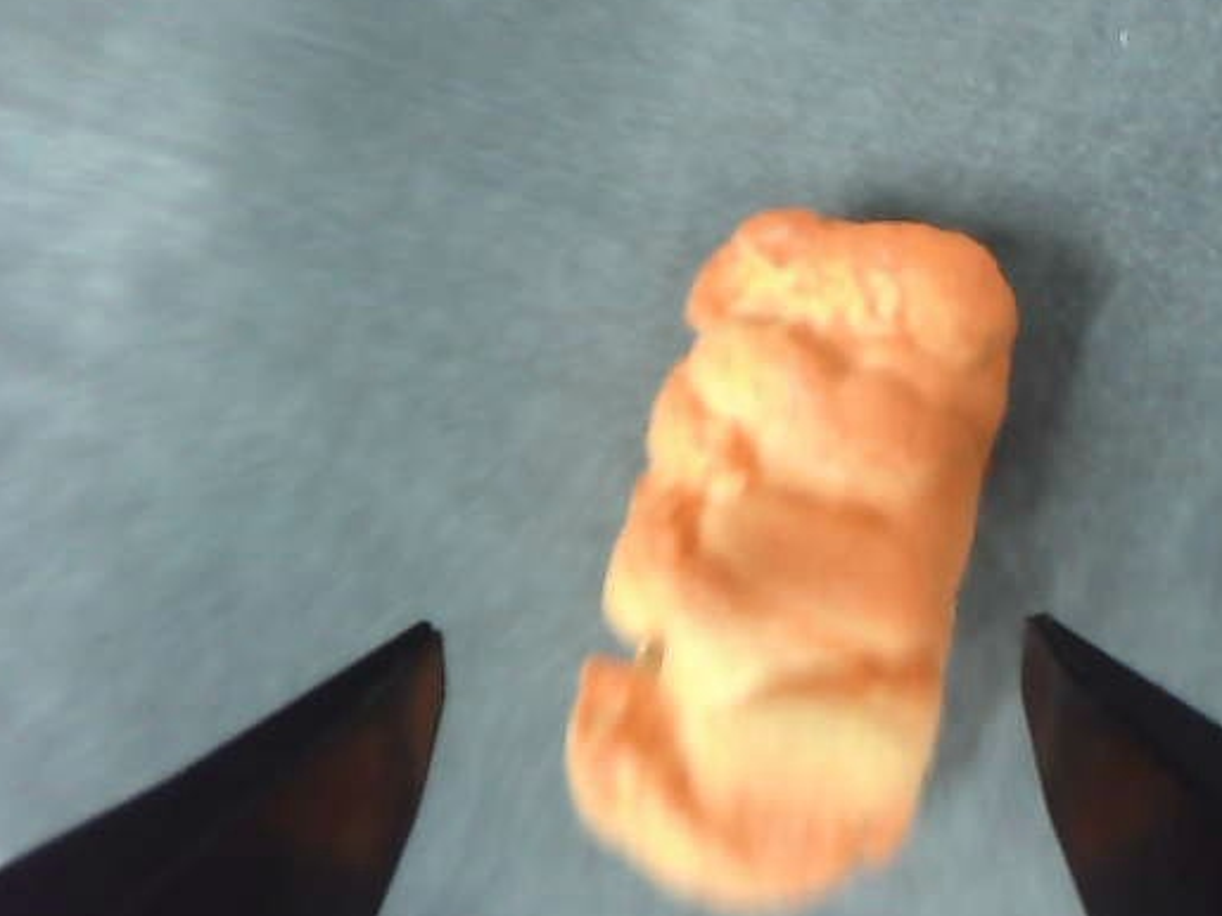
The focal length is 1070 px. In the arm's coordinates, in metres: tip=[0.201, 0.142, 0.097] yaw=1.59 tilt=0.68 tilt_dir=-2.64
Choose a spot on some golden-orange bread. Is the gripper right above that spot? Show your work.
Golden-orange bread: at (750, 758)
Spot straight below the gripper: (827, 652)
Error right in the picture ~ -0.011 m
Error up in the picture ~ -0.016 m
Picture right, in the arm's axes = (cos(yaw), sin(yaw)) = (cos(1.59), sin(1.59)) = (-0.019, 1.000)
Picture up, in the arm's axes = (-sin(yaw), cos(yaw)) = (-1.000, -0.019)
Move = error right * picture right + error up * picture up = -0.011 * (-0.019, 1.000) + (-0.016) * (-1.000, -0.019) = (0.016, -0.011) m
Target = tip + move = (0.201, 0.142) + (0.016, -0.011) = (0.217, 0.131) m
Distance to move = sqrt(0.016**2 + (-0.011)**2) = 0.019 m
Lined up (within 0.02 m)? 0.019 < 0.02, so yes
